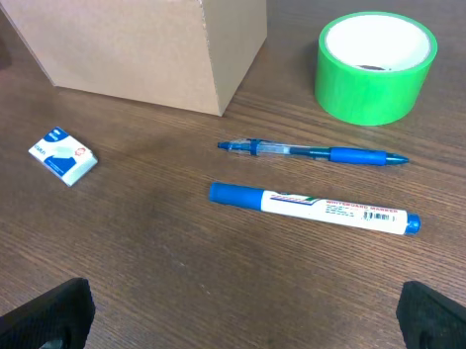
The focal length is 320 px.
[request] Which direction in the picture, left or right, would the tape roll travel if it were pushed directly toward the gripper?
[reply] Left.
[request] Which image half, left or right, should the arm drop a lid in so it is on the other side from the part of the cardboard box at (162, 52)?
[reply] Right.
